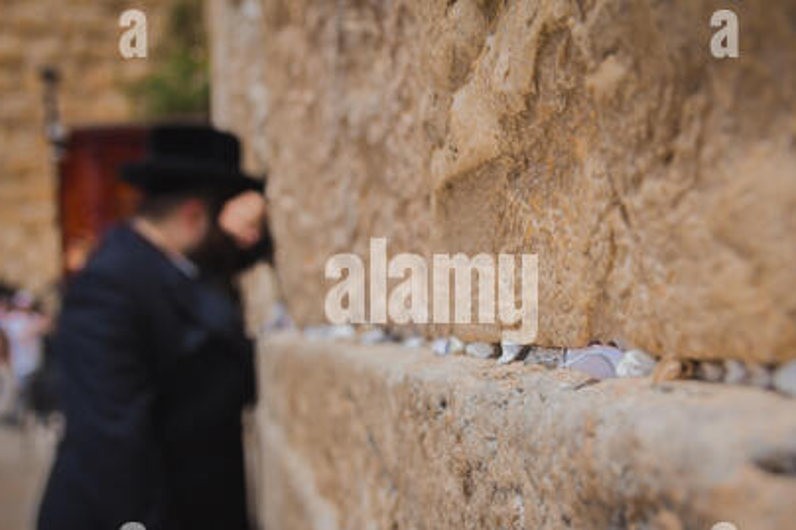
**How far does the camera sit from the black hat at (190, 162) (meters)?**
2.25

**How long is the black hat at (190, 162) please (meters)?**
0.34

